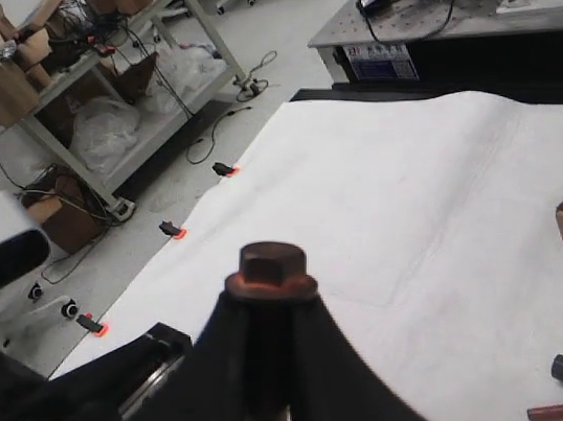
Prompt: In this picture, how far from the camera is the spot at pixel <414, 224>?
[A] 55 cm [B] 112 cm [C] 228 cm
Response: A

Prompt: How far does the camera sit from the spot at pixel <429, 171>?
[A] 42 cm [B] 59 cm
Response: B

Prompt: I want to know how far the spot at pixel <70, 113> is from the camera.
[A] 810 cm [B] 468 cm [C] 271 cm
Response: C

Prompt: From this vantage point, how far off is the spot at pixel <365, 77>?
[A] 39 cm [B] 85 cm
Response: B

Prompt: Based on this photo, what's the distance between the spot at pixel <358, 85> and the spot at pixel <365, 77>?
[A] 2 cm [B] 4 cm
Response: A

